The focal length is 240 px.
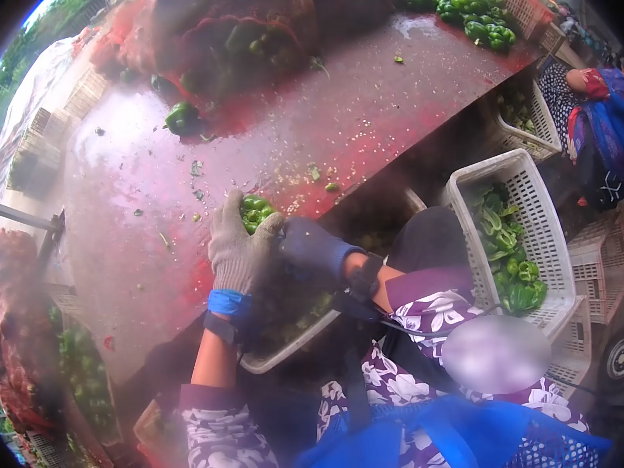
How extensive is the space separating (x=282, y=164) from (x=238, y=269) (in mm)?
228

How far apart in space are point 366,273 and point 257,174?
28.4 cm

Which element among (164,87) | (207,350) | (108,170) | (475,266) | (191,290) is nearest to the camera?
(207,350)

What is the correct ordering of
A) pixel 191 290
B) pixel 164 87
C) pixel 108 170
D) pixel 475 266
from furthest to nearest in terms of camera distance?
pixel 164 87
pixel 108 170
pixel 475 266
pixel 191 290

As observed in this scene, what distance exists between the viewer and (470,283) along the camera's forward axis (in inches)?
10.45

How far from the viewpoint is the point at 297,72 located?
1.620ft

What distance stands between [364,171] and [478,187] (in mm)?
420

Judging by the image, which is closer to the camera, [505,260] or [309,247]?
[309,247]

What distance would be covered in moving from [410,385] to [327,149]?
439 millimetres

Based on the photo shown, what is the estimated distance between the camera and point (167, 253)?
428mm

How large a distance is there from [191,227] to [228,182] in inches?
4.58

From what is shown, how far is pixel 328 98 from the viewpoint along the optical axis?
46.7cm

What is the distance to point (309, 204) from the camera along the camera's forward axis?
1.349 feet

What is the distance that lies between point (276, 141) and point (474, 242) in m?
0.469

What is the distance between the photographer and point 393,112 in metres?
0.439

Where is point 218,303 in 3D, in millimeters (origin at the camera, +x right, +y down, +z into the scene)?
(-124, 90, 291)

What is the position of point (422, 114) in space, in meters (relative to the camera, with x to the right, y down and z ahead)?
(0.234, -0.259, 0.430)

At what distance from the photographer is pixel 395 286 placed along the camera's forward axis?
273 mm

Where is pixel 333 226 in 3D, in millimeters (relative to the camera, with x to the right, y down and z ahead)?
(58, -21, 648)

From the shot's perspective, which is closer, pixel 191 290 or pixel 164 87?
pixel 191 290

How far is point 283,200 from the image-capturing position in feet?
1.398

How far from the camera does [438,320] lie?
0.243m
